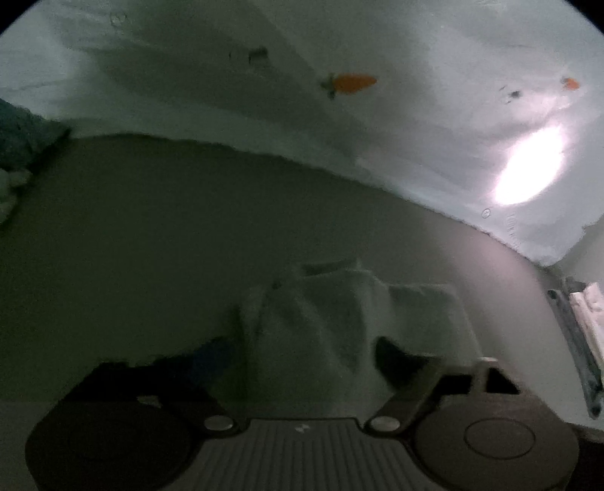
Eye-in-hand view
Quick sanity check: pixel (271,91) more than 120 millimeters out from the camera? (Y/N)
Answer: Y
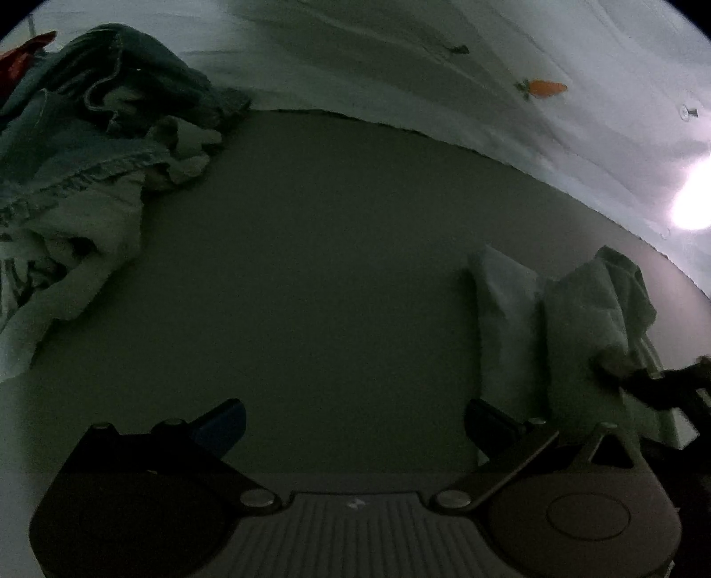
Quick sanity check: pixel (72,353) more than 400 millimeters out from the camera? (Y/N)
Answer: N
